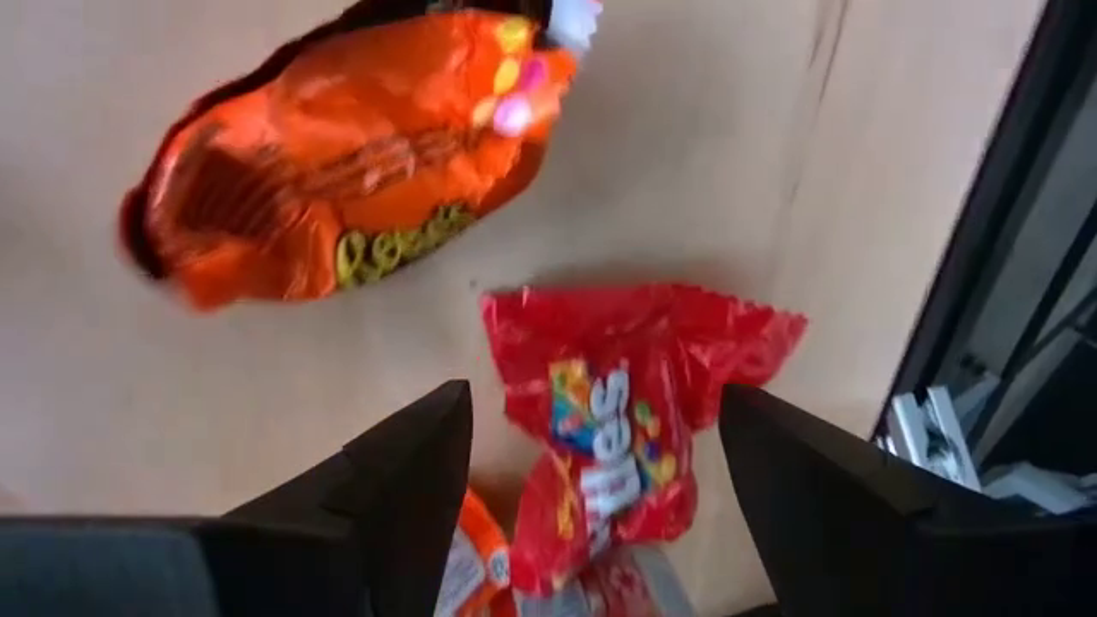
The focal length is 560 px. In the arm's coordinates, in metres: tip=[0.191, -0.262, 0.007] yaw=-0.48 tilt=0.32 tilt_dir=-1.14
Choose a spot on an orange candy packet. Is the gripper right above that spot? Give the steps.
Orange candy packet: at (345, 158)
Going straight down, the gripper lands at: (596, 396)
Error right in the picture ≈ -0.038 m
Error up in the picture ≈ 0.052 m
Picture right, in the arm's axes = (cos(yaw), sin(yaw)) = (cos(-0.48), sin(-0.48)) = (0.887, -0.462)
Picture up, in the arm's axes = (-sin(yaw), cos(yaw)) = (0.462, 0.887)
Move = error right · picture right + error up · picture up = -0.038 · (0.887, -0.462) + 0.052 · (0.462, 0.887) = (-0.010, 0.064) m
Target = tip + move = (0.191, -0.262) + (-0.010, 0.064) = (0.181, -0.198) m
Distance to move = √((-0.010)² + 0.064²) = 0.065 m
Lined up (within 0.02 m)? 0.065 ≥ 0.02, so no
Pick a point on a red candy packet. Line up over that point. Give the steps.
Red candy packet: at (629, 412)
Going straight down, the gripper lands at: (596, 396)
Error right in the picture ≈ 0.008 m
Error up in the picture ≈ -0.007 m
Picture right, in the arm's axes = (cos(yaw), sin(yaw)) = (cos(-0.48), sin(-0.48)) = (0.887, -0.462)
Picture up, in the arm's axes = (-sin(yaw), cos(yaw)) = (0.462, 0.887)
Move = error right · picture right + error up · picture up = 0.008 · (0.887, -0.462) + (-0.007) · (0.462, 0.887) = (0.004, -0.010) m
Target = tip + move = (0.191, -0.262) + (0.004, -0.010) = (0.195, -0.272) m
Distance to move = √(0.004² + (-0.010)²) = 0.011 m
Already lined up (within 0.02 m)? 0.011 < 0.02, so yes
